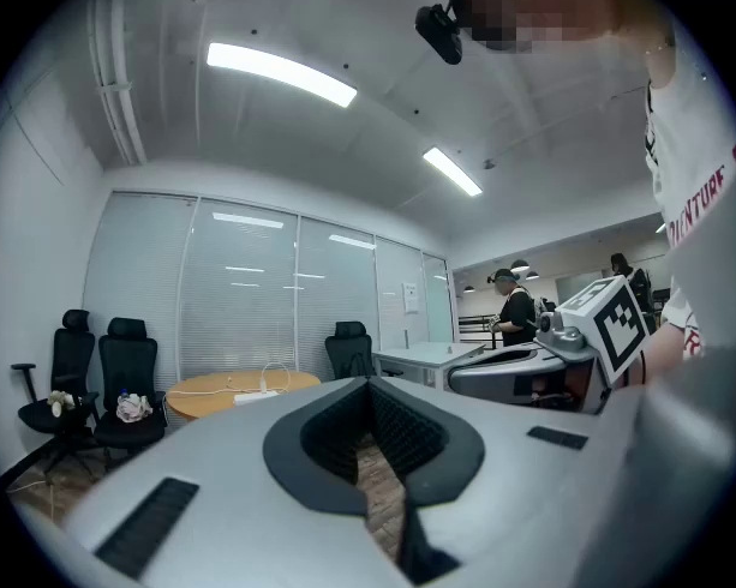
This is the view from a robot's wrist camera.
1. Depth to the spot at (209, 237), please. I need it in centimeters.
131.3 centimeters
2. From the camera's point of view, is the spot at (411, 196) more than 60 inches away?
yes
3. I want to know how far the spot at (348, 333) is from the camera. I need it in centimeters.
178.8 centimeters
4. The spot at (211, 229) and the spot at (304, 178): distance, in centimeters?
127.9 centimeters
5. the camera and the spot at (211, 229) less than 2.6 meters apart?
yes
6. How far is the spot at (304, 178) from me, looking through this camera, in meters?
1.989 meters
